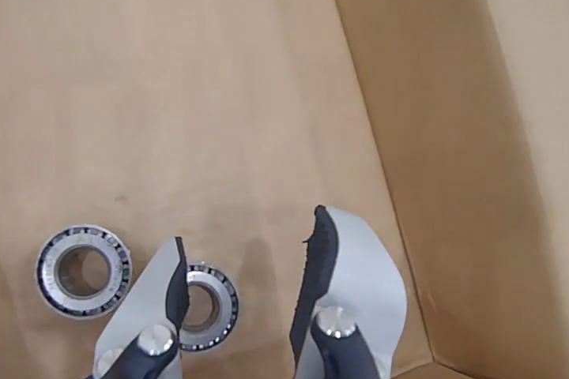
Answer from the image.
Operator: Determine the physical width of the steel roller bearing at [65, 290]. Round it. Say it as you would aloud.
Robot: four centimetres
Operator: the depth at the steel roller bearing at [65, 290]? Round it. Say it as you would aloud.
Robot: fifteen centimetres
